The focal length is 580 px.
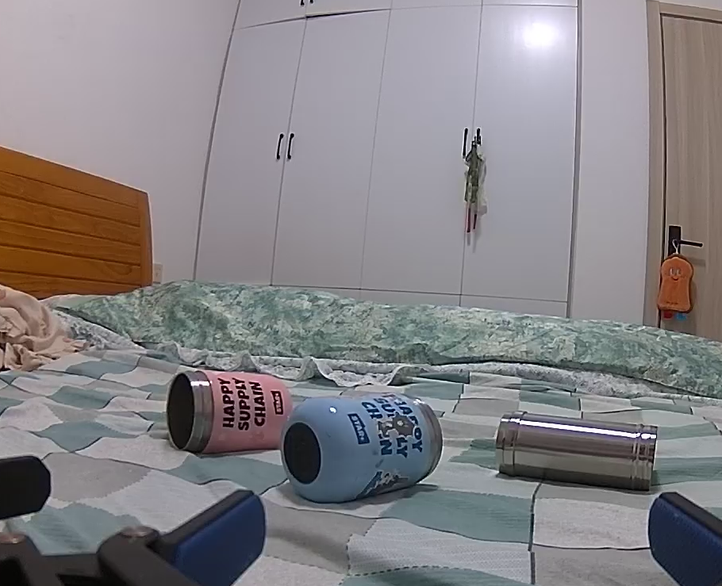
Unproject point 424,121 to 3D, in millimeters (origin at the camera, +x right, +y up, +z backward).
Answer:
(256, 739, -2470)

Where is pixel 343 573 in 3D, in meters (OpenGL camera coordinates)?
(-0.013, -0.144, -0.283)

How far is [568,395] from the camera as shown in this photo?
0.969 m

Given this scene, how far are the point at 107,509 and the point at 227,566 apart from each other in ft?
0.949

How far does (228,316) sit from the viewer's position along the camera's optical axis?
1425 millimetres

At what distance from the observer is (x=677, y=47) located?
213.5cm

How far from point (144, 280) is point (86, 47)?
3.171ft

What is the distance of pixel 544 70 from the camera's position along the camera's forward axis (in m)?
2.318

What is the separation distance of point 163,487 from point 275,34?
278.1 centimetres

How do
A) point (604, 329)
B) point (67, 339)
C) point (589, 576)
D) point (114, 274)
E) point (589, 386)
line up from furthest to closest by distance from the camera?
point (114, 274) > point (67, 339) > point (604, 329) > point (589, 386) > point (589, 576)

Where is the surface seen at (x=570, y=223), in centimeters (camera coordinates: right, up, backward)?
(81.7, 28.8, -223.7)

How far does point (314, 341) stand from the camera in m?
1.323

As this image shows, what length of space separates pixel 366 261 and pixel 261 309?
1.080m

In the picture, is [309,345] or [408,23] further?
[408,23]

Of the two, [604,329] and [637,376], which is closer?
[637,376]

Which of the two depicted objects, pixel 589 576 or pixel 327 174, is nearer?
pixel 589 576

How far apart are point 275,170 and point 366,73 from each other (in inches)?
23.82

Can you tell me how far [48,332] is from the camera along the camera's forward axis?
1221 mm

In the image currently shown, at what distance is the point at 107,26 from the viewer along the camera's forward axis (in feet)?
6.731

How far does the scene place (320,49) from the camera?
2674 mm

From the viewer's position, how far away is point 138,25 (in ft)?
7.287

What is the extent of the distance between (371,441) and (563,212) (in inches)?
80.10

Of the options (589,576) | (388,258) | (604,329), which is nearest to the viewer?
(589,576)
